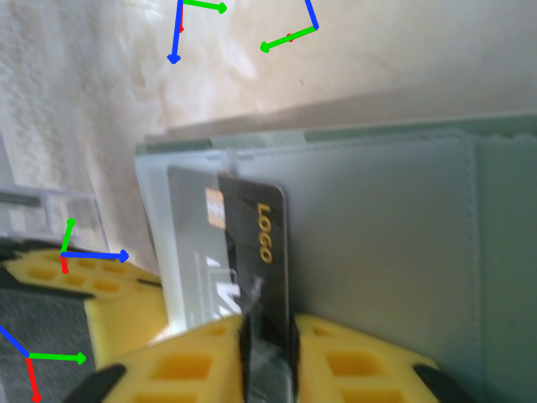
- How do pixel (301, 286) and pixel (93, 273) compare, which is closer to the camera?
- Pixel (301, 286).
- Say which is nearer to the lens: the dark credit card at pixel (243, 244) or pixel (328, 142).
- Pixel (328, 142).
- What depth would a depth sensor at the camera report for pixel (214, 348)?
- 0.071 m.
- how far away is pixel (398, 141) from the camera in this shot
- 0.061 m.
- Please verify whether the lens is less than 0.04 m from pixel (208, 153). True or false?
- False.
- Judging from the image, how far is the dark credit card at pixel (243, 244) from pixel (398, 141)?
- 0.050 m.
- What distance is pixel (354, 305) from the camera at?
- 0.075 m.
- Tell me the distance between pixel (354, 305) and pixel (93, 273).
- 0.114 m.
